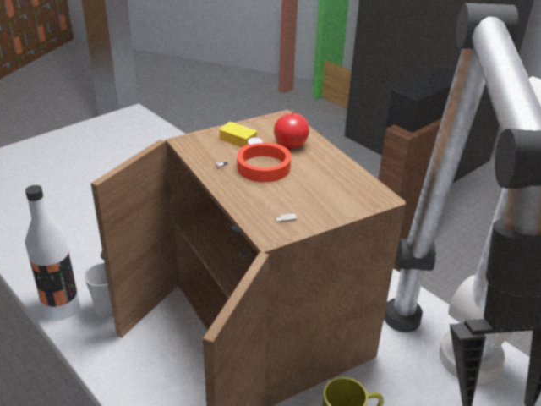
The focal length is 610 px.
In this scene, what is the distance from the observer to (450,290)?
2.595 m

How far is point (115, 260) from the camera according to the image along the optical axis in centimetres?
111.7

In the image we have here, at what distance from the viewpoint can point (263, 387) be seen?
1.036m

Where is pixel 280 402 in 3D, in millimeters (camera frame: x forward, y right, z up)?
(1107, 18, -362)

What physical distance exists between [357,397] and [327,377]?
9.8 centimetres

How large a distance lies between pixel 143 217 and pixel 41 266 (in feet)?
0.726

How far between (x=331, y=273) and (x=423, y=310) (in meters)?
0.412

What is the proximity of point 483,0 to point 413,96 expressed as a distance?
826 mm

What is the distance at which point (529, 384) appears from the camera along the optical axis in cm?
69.0

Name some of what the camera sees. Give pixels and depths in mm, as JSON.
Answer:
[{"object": "block", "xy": [237, 134], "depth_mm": 1113}, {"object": "bottle", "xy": [50, 260], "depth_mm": 1166}]

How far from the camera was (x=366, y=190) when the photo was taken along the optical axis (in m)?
1.014

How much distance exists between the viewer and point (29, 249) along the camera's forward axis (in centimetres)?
115.4

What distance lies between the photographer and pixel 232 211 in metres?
0.956

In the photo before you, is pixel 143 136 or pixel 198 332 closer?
pixel 198 332

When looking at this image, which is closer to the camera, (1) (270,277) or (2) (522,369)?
(1) (270,277)

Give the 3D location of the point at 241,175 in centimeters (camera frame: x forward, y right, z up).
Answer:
(104.2, -5.0, 4.7)

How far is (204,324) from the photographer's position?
124.4cm

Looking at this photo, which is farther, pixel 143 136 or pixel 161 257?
pixel 143 136
